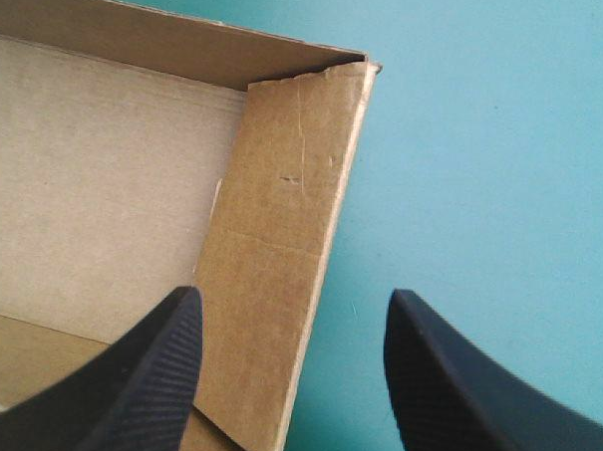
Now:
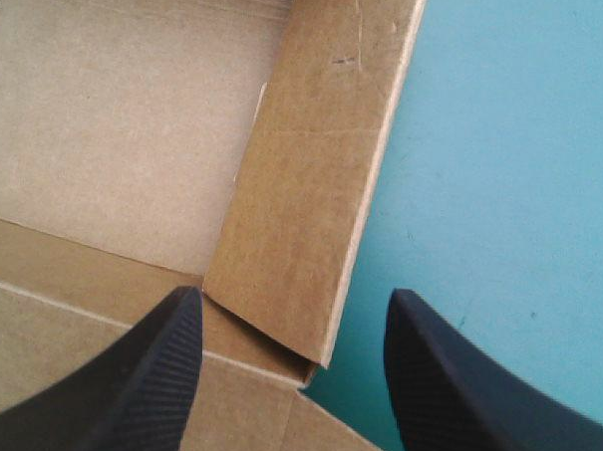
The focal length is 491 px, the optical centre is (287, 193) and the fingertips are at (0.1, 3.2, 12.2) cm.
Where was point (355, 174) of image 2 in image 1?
[299, 294]
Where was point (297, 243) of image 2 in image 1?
[251, 349]
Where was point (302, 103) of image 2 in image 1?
[254, 209]
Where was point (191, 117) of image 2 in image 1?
[148, 203]
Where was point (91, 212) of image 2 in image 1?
[52, 295]
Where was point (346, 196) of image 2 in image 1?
[292, 313]
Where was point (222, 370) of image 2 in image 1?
out of view
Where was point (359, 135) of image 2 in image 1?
[303, 257]
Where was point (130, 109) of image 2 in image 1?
[87, 194]
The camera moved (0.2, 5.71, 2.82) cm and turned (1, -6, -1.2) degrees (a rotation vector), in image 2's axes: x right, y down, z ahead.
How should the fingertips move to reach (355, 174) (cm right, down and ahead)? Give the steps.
In image 1: (299, 294)
Lens distortion: small
With the camera's turn undone = (299, 294) rotated by (-1, 6, 1.2) degrees = (349, 305)
Disparity in y = 305 - 174 = 131 px
Pixels from centre = 305 - 193 = 112 px
Depth = (focal length · move down - pixels from centre · move ahead) / disparity = (491 · 5.71 - 112 · 2.82) / 131 = (2803.61 - 315.84) / 131 = 2487.77 / 131 = 19.0 cm
Right of the camera = (x - centre x) · depth / focal length = (355 - 287) · 19.0 / 491 = 2.6 cm
Down from the camera = (y - centre y) · depth / focal length = (174 - 193) · 19.0 / 491 = -0.7 cm
From the fingertips = (right, down, depth) - fingertips = (2.6, -0.7, 19.0) - (0.1, 3.2, 12.2) = (2.5, -3.9, 6.8) cm
Is that point where the fingertips would close? no
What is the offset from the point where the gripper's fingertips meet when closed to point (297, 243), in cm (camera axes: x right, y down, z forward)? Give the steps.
In image 1: (251, 349)
Lens distortion: small
With the camera's turn undone = (251, 349) rotated by (-1, 6, 1.2) degrees = (299, 358)
Disparity in y = 358 - 243 = 115 px
Pixels from centre = 358 - 193 = 165 px
Depth = (focal length · move down - pixels from centre · move ahead) / disparity = (491 · 5.71 - 165 · 2.82) / 115 = (2803.61 - 465.3) / 115 = 2338.31 / 115 = 20.3 cm
Right of the camera = (x - centre x) · depth / focal length = (297 - 287) · 20.3 / 491 = 0.4 cm
Down from the camera = (y - centre y) · depth / focal length = (243 - 193) · 20.3 / 491 = 2.1 cm
From the fingertips = (right, down, depth) - fingertips = (0.4, 2.1, 20.3) - (0.1, 3.2, 12.2) = (0.3, -1.1, 8.1) cm
Is that point where the fingertips would close? no
